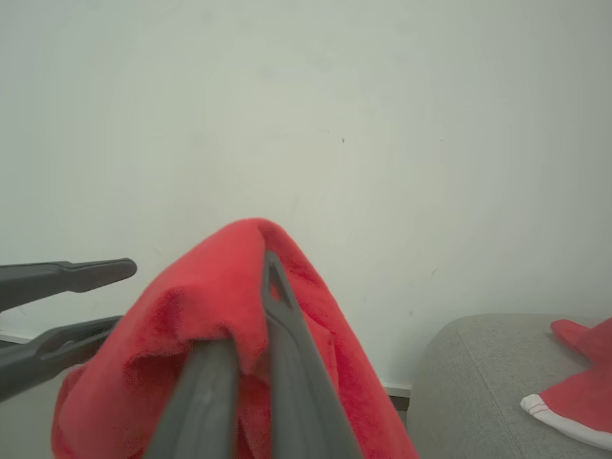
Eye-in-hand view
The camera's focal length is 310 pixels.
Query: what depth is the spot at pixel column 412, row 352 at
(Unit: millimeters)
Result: Roughly 635 millimeters.
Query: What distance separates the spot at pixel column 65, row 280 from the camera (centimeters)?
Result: The spot at pixel column 65, row 280 sits about 14.1 centimeters away.
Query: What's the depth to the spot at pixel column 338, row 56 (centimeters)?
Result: 51.2 centimeters, roughly.
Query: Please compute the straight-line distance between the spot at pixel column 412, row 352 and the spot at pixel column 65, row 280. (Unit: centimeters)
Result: Straight line: 63.6 centimeters.
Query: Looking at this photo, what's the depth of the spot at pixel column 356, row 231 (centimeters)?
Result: Roughly 58.2 centimeters from the viewpoint.
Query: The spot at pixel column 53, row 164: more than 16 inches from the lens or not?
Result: yes
